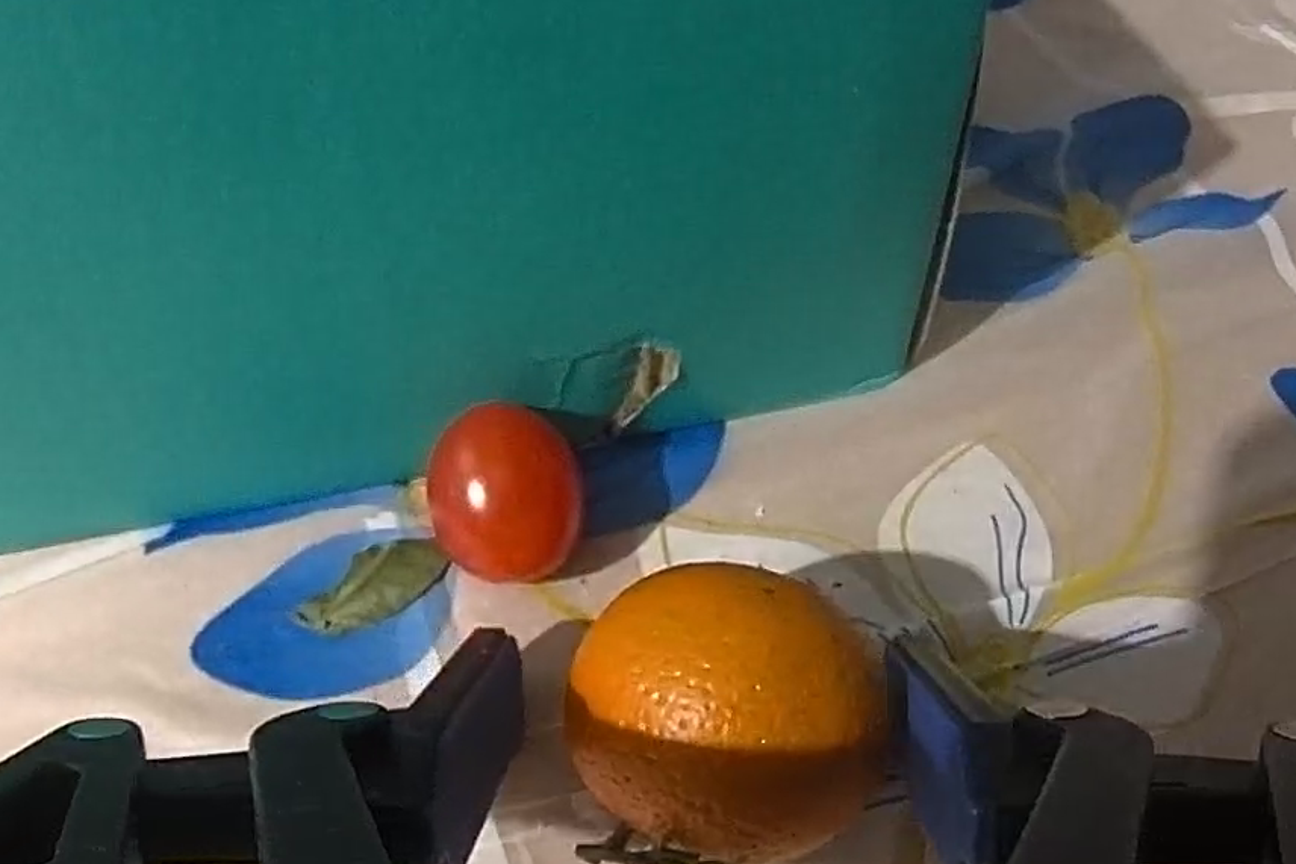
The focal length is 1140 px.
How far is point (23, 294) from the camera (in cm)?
13.5
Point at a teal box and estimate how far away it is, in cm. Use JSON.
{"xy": [149, 141], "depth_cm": 12.5}
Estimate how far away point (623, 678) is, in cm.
13.1
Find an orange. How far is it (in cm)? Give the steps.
Pixel: (721, 695)
Opposite edges: (565, 714), (886, 714)
Apparent span = 886 − 565 = 321 px
Real span ≈ 3.9 cm
Distance = focal length × real span / apparent span = 1140 × 3.9 / 321 = 13.9 cm
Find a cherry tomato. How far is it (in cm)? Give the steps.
Pixel: (503, 483)
Opposite edges: (504, 404), (504, 580)
Apparent span = 580 − 404 = 176 px
Real span ≈ 2.7 cm
Distance = focal length × real span / apparent span = 1140 × 2.7 / 176 = 17.5 cm
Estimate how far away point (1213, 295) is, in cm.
22.7
